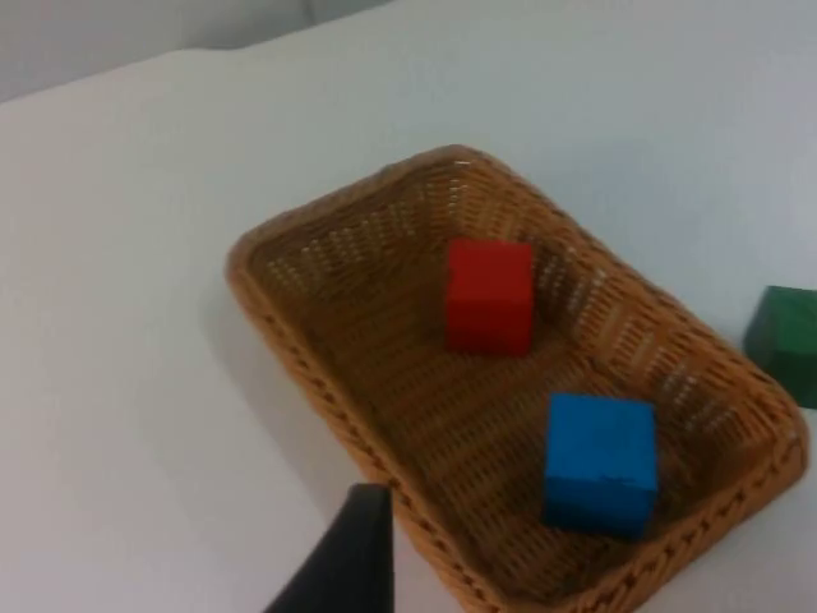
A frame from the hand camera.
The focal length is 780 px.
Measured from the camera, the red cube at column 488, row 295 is 44.4cm away.
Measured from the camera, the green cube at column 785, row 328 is 44.0cm away.
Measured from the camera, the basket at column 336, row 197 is 49.6cm away.
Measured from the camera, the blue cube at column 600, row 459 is 37.4cm away.
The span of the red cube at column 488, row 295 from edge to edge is 5.0cm.
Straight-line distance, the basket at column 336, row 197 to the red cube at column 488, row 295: 12.3cm.
